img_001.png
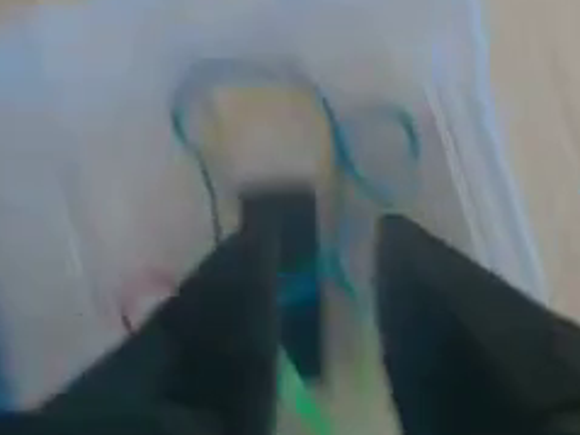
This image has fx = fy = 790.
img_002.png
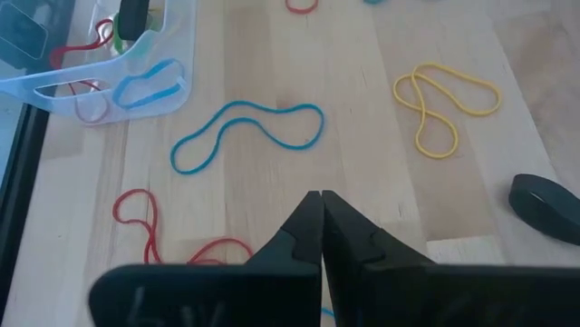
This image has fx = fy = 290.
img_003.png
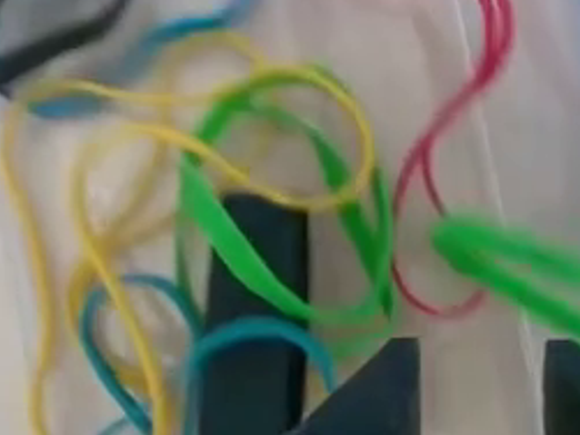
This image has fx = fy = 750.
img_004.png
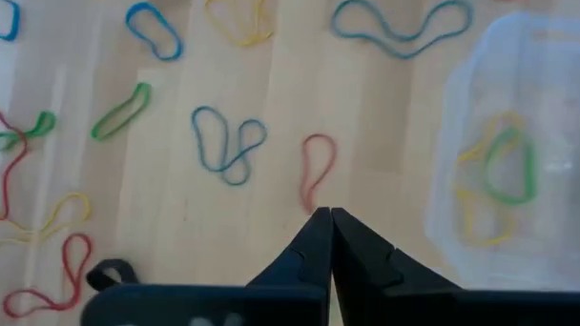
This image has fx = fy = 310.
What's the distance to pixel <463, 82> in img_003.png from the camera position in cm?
Somewhere near 18.7 centimetres.
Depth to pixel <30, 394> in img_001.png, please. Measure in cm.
It's 24.7 centimetres away.
